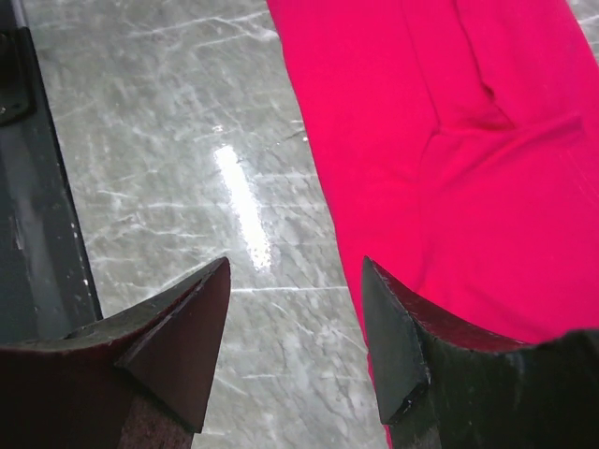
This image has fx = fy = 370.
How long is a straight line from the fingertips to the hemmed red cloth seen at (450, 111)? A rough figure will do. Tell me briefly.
The separation between the fingertips and the hemmed red cloth seen at (450, 111) measures 24 cm.

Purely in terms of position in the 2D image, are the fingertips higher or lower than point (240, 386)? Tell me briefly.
The fingertips are higher in the 2D image.

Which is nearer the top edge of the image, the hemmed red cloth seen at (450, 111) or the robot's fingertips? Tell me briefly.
The hemmed red cloth seen at (450, 111) is nearer the top of the image than the robot's fingertips.

